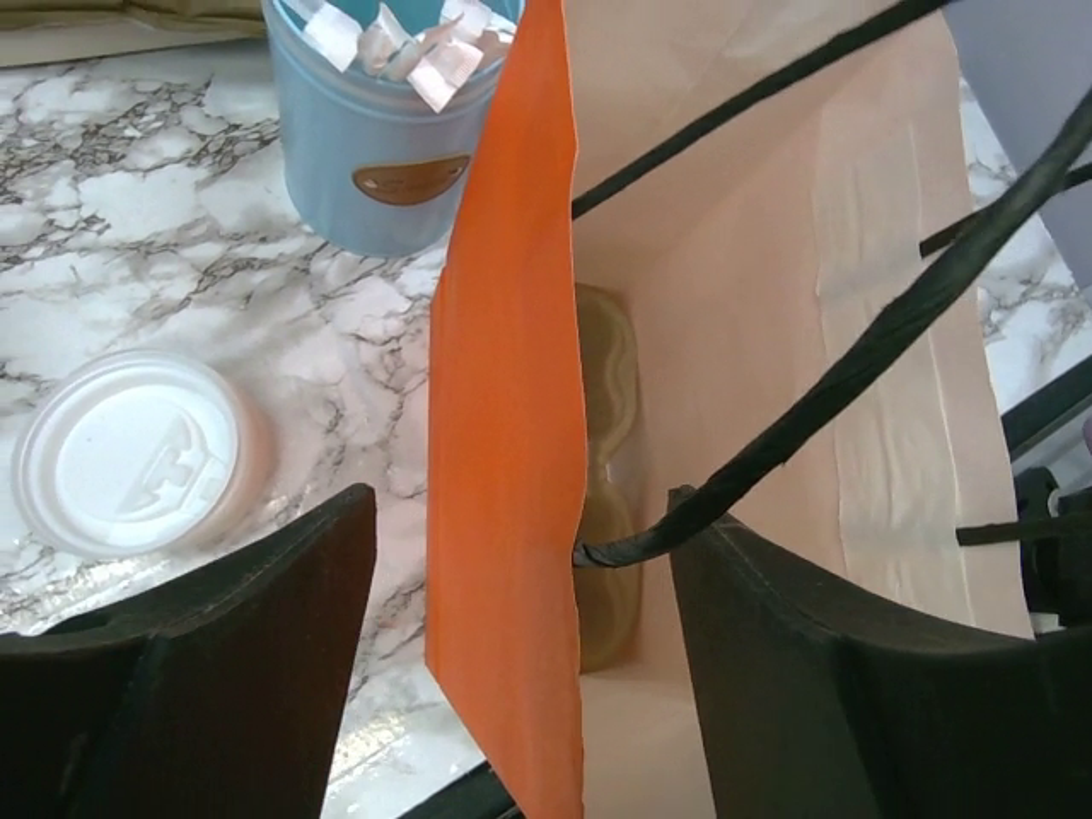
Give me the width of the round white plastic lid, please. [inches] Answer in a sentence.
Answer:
The width across the round white plastic lid works out to 3.6 inches.
